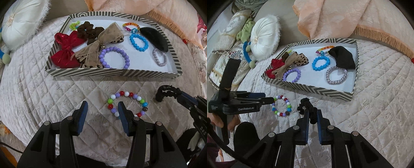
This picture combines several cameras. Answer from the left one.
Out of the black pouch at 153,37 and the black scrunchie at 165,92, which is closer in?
Going with the black scrunchie.
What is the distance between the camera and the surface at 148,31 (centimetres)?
It's 17.1 cm away.
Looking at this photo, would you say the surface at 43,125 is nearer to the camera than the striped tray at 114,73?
yes
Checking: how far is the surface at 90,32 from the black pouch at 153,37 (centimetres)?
Close to 18.0 cm.
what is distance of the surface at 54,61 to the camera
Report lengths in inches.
The depth is 5.4 in.
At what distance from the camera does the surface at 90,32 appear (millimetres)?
Looks like 154 mm.
